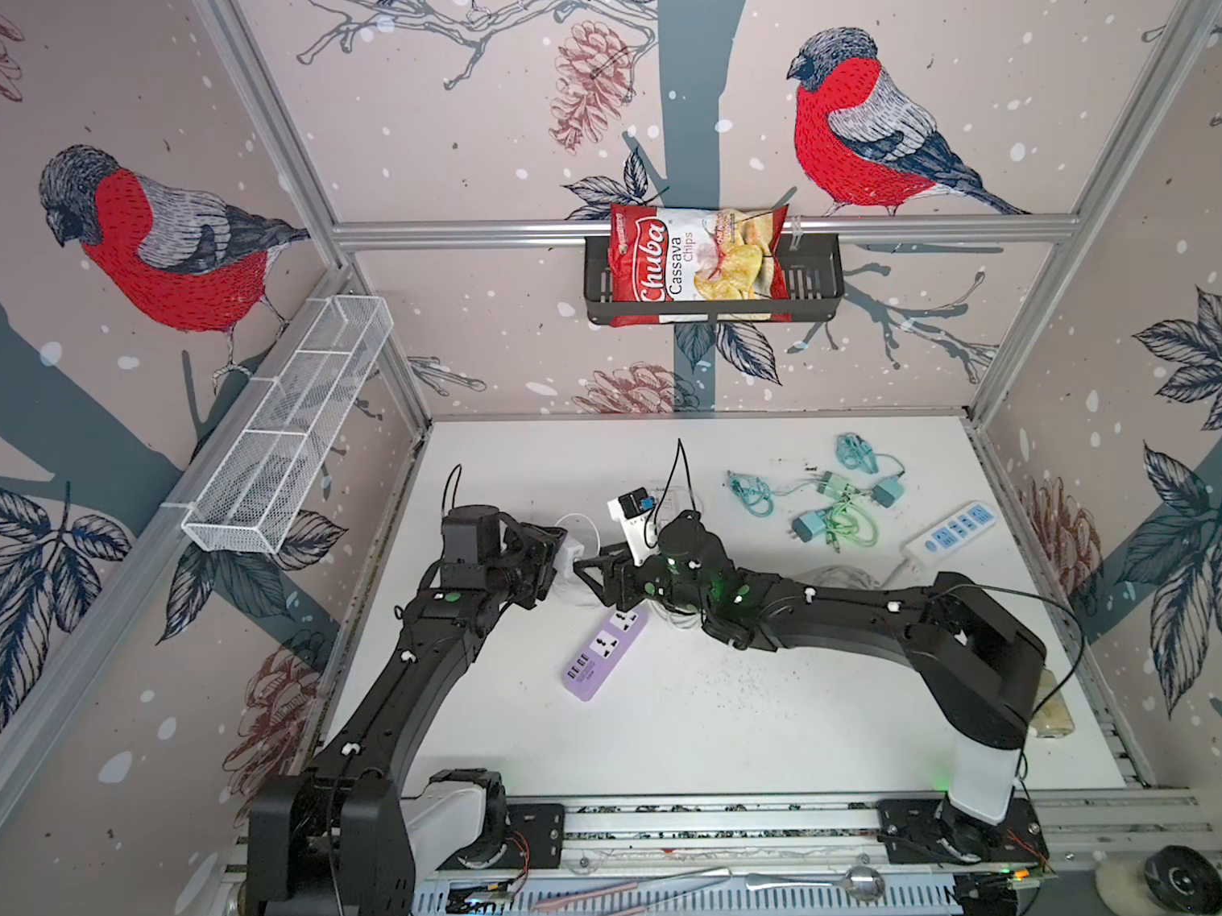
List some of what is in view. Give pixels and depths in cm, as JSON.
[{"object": "teal coiled cable", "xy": [753, 491], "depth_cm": 110.8}, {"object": "white wire mesh basket", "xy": [260, 485], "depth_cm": 73.0}]
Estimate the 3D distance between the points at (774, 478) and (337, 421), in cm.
74.1
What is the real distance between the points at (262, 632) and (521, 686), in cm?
36.3
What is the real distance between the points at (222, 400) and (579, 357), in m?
0.606
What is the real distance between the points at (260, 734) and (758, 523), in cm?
80.9
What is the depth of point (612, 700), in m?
0.864
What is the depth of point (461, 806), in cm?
60.5
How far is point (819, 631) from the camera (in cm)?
58.6
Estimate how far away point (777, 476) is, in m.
1.137
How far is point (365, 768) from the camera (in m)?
0.428
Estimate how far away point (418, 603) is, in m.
0.606
